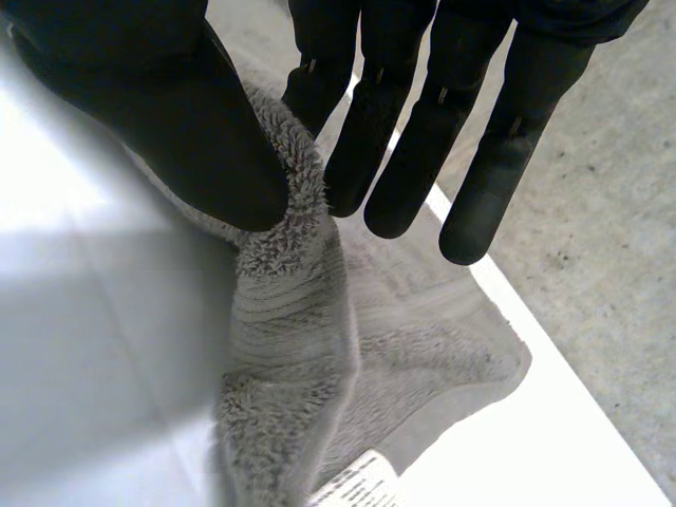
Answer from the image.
Operator: depth from camera for point (x=108, y=410)
(in inches) Number only.
Robot: 4.3
Operator: From where this photo was taken, how far away is point (x=521, y=187), in inches? Number only.
Robot: 22.4
Operator: In terms of distance from the camera, does the white label near (x=360, y=485) exceed point (x=582, y=332)?
Robot: No.
Operator: Where along the depth axis is point (x=550, y=395), counting from the camera, in inches? Number only.
Robot: 15.6
Operator: So how far is the white label near (x=360, y=485) from point (x=554, y=293), in inches? Number only.
Robot: 19.4
Operator: Now find how far point (x=582, y=332) is from point (x=108, y=410). (in inches) Number only.
Robot: 22.7
Operator: I want to know how far point (x=521, y=187) is from point (x=550, y=395). (in inches) Number only.
Robot: 11.3
